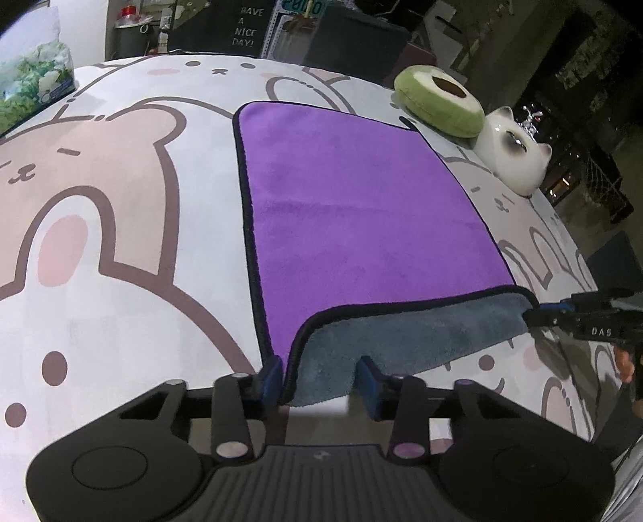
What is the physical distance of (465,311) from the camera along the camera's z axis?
0.228m

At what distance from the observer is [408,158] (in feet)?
1.123

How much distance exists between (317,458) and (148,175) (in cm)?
24.5

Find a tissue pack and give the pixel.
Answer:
(31, 84)

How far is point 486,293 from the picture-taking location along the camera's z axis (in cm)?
25.6

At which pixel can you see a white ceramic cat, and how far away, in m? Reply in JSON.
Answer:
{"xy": [514, 157], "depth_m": 0.415}

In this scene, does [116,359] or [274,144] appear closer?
[116,359]

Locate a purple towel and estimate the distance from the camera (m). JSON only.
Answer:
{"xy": [354, 209], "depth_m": 0.254}

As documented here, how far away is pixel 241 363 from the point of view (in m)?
0.165

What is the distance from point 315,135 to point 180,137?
0.470ft

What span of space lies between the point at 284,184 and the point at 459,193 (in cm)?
24.1

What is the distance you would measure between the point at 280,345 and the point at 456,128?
0.470 m

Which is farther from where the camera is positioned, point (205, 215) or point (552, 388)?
point (552, 388)

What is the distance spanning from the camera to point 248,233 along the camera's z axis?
205 millimetres

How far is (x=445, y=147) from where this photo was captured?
42.7 centimetres

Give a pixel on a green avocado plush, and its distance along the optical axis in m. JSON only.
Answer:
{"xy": [440, 100], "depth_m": 0.390}

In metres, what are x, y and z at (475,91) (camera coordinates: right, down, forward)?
(1.562, -2.036, 2.218)

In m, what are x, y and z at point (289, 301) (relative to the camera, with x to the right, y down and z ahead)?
(-0.020, 0.005, 0.189)

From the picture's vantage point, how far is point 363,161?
0.983 ft

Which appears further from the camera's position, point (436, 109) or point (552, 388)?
point (436, 109)

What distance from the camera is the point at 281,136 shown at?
27.6 cm
